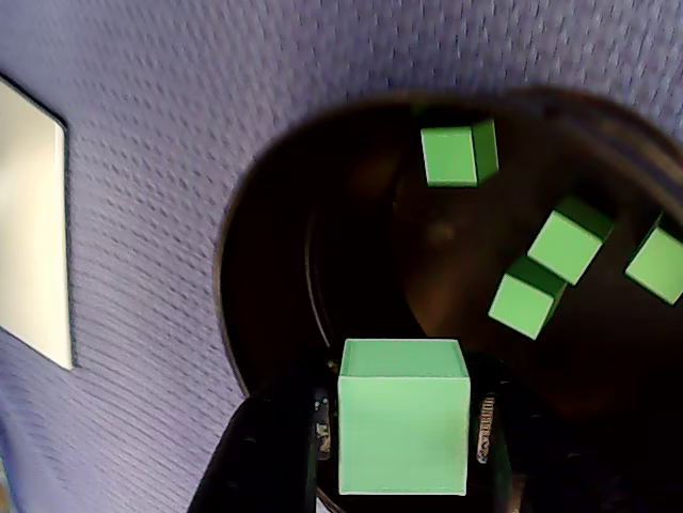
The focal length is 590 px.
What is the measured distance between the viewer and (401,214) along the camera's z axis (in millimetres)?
263

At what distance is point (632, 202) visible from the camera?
0.212 metres

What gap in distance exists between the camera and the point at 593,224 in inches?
8.45

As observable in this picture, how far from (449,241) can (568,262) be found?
0.207 feet

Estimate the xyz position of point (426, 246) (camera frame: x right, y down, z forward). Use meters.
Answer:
(0.019, -0.003, 0.269)

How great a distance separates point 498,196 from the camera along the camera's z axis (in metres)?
0.246

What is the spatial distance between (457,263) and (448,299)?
1.9 centimetres

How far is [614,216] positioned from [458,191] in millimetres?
70

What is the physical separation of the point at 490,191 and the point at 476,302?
0.182ft

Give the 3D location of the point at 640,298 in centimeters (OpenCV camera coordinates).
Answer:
(10.8, 1.9, 22.5)

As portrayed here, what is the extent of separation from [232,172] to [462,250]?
0.395ft

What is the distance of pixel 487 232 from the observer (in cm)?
25.7

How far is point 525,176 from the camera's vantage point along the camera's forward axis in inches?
9.26

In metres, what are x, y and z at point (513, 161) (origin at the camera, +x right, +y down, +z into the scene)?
(0.054, -0.038, 0.236)

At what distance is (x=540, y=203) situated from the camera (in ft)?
0.775

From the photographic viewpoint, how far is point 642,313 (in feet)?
0.744

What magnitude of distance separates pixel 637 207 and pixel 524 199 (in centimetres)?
5.0

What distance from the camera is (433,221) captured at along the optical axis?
264 mm
